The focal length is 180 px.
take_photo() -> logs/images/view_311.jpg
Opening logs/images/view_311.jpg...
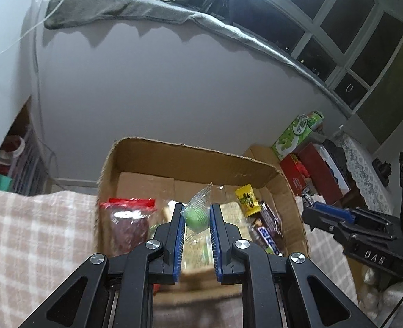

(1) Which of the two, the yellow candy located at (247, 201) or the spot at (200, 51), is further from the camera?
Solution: The spot at (200, 51)
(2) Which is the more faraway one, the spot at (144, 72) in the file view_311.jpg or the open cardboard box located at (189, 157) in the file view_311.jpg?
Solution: The spot at (144, 72) in the file view_311.jpg
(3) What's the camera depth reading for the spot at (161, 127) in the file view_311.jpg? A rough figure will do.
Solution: Approximately 671 mm
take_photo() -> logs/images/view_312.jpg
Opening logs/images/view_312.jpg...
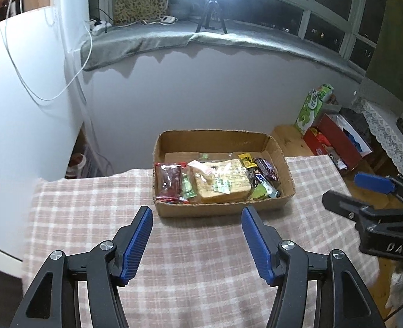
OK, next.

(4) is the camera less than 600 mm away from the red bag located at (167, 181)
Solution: Yes
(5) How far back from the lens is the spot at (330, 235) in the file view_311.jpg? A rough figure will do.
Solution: Approximately 341 mm
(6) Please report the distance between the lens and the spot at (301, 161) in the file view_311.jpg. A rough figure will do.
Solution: Approximately 818 mm
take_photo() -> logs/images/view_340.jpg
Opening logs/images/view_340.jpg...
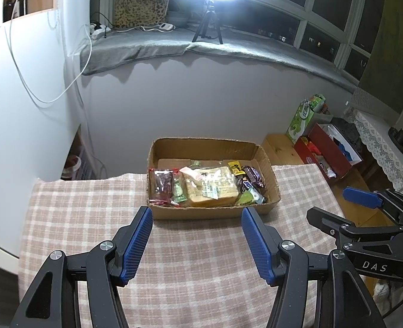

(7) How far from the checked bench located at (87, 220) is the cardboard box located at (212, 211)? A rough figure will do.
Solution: Approximately 252 mm
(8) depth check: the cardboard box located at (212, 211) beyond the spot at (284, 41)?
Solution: No
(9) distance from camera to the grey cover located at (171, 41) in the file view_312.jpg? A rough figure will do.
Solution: Approximately 524 mm
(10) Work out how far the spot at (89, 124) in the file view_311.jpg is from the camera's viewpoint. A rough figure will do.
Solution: Approximately 568 mm
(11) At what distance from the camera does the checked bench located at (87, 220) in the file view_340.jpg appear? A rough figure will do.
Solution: Approximately 308 mm
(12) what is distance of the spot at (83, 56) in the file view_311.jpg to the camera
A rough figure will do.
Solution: Approximately 370 mm
